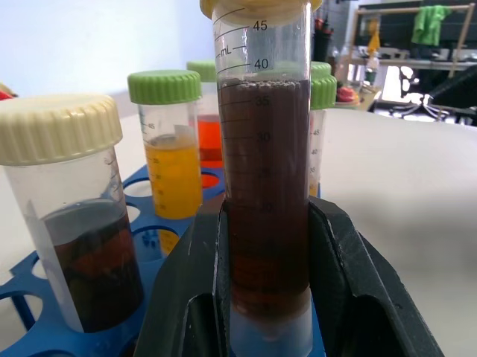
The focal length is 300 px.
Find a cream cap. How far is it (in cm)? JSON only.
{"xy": [45, 129], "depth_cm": 6.9}
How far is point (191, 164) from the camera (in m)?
0.152
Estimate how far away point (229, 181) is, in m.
0.082
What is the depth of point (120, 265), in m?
0.097
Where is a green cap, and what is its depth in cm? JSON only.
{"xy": [151, 87], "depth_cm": 13.0}
